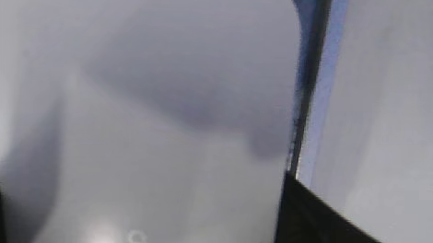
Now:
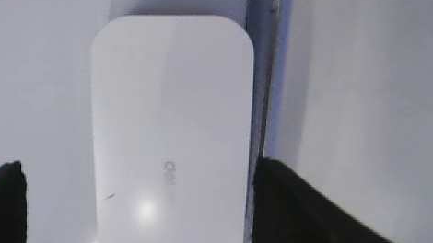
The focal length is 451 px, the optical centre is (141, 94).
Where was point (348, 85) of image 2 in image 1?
out of view
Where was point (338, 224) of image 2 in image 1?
on the gripper
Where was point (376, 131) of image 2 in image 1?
out of view
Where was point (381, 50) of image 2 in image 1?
out of view
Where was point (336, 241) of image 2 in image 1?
on the gripper
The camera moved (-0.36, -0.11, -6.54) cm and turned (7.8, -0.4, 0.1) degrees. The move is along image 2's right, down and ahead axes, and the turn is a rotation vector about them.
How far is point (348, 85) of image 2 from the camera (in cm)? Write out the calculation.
In image 1: out of view, so can't triangulate
Estimated depth ≈ 20.3 cm
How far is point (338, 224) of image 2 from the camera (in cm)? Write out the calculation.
In image 1: it moves with the camera, so can't triangulate
Estimated depth ≈ 8.6 cm
